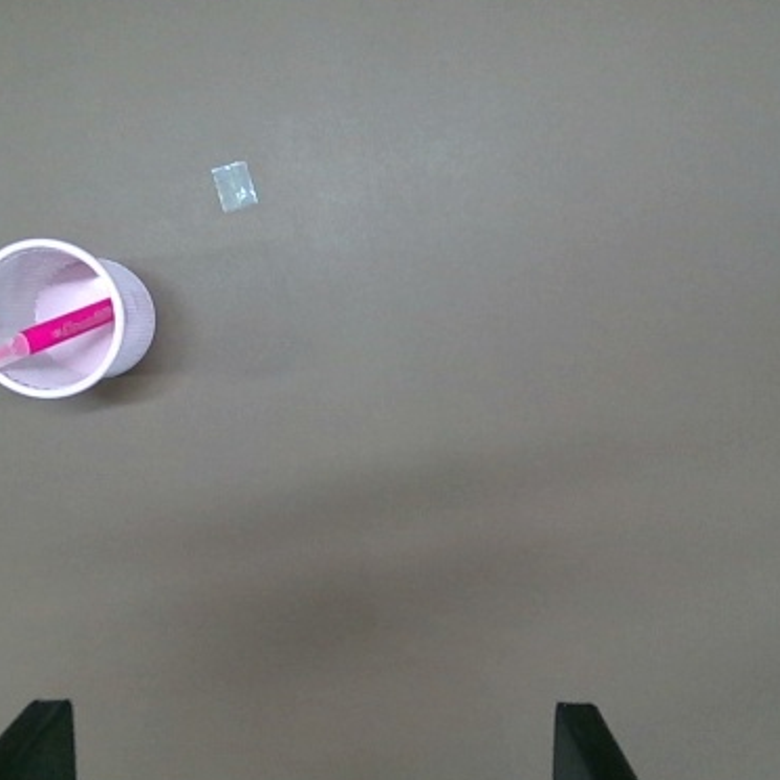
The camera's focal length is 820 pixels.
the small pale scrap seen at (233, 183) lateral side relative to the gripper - left
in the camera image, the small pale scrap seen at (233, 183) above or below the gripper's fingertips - above
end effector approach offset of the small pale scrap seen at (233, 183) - 16 in
